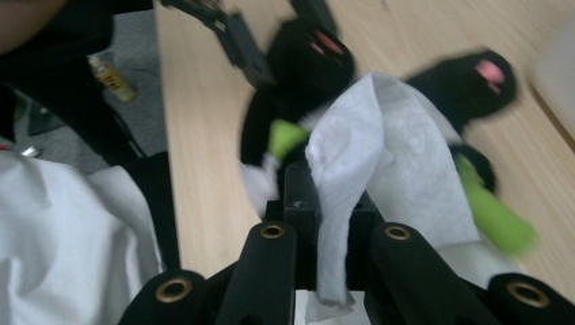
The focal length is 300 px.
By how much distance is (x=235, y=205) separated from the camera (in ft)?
0.821

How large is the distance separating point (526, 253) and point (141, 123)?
118.9 cm

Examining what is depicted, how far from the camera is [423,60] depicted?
29.1 cm

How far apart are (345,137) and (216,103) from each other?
23.3 cm

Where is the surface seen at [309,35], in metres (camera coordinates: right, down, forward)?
(0.011, -0.059, 0.136)

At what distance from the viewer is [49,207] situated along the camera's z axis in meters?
0.305

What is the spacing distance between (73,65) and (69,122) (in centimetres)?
11.7

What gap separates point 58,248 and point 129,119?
977 mm

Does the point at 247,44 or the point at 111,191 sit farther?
the point at 111,191

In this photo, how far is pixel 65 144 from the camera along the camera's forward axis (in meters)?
1.111

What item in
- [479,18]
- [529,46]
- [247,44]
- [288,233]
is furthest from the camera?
[479,18]

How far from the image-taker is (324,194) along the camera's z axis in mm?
86

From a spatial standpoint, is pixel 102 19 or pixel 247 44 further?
pixel 102 19

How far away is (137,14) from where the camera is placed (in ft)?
4.601

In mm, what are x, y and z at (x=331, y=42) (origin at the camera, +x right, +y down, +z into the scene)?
(21, -58, 140)

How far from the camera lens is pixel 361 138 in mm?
85

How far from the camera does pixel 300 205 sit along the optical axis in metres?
0.079
